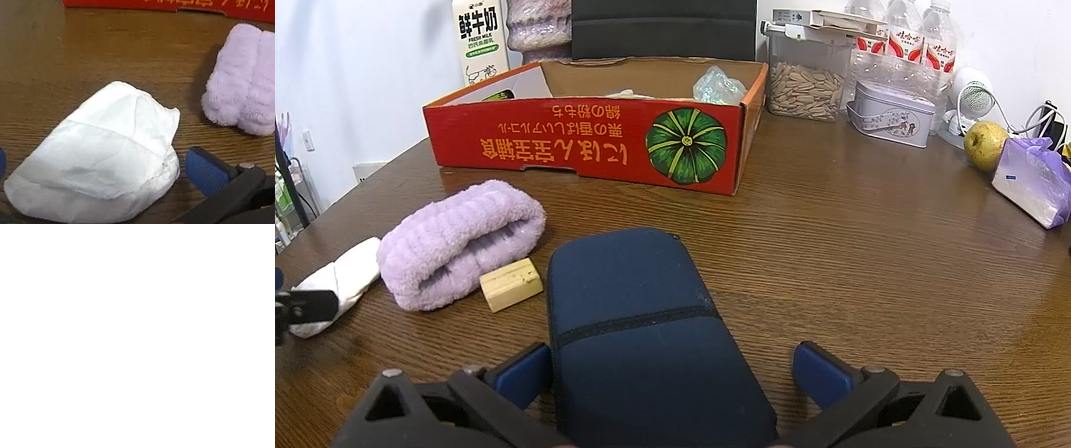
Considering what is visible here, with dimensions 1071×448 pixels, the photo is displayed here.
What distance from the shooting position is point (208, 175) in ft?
0.39

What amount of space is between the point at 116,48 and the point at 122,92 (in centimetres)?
9.8

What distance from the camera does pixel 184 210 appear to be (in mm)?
151

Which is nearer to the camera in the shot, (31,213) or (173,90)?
(31,213)

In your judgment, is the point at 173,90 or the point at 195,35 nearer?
the point at 173,90

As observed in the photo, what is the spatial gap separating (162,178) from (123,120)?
3.7cm

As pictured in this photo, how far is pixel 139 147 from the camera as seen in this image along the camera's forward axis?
14.3 cm

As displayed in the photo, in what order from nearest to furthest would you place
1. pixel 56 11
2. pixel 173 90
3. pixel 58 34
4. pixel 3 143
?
1. pixel 3 143
2. pixel 173 90
3. pixel 58 34
4. pixel 56 11

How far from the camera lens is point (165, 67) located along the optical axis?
23.8 centimetres

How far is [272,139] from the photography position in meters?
0.19

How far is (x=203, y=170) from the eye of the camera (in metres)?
0.13

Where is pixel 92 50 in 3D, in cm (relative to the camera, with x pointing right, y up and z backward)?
(-4.0, 5.6, -25.0)

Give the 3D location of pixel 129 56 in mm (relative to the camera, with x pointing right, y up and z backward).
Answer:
(-7, 49, -246)

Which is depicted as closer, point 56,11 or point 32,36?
point 32,36

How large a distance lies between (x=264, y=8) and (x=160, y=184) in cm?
25.5

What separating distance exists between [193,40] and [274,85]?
120 millimetres

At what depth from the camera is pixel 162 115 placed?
170 millimetres

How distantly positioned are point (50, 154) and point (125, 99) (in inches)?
2.14

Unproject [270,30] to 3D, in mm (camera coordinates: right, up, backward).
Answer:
(159, 90, -296)

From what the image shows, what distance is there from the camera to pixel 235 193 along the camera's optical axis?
0.275 ft

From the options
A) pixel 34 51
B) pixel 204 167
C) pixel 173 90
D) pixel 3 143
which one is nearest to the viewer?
pixel 204 167

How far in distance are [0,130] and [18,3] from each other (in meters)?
0.20

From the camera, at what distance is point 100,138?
139 mm
